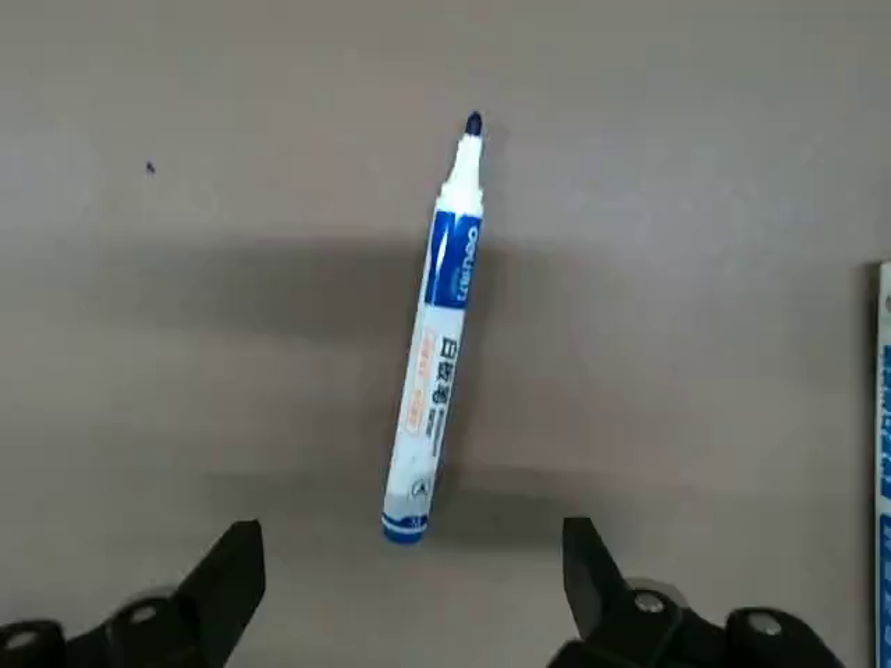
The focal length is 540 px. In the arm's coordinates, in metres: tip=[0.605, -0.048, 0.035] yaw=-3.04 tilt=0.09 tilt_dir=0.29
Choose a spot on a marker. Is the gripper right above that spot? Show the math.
Marker: at (435, 334)
Spot straight below the gripper: (425, 498)
Gap right in the image ~ 0.004 m
Gap up in the image ~ 0.053 m
Image right, in the arm's axes = (cos(yaw), sin(yaw)) = (cos(-3.04), sin(-3.04)) = (-0.995, -0.101)
Image up, in the arm's axes = (-sin(yaw), cos(yaw)) = (0.101, -0.995)
Move = gap right * image right + gap up * image up = 0.004 * (-0.995, -0.101) + 0.053 * (0.101, -0.995) = (0.001, -0.053) m
Goal = tip + move = (0.605, -0.048) + (0.001, -0.053) = (0.606, -0.101) m
Length of the move = sqrt(0.001**2 + (-0.053)**2) = 0.053 m
Lined up (within 0.02 m)? 0.053 >= 0.02, so no
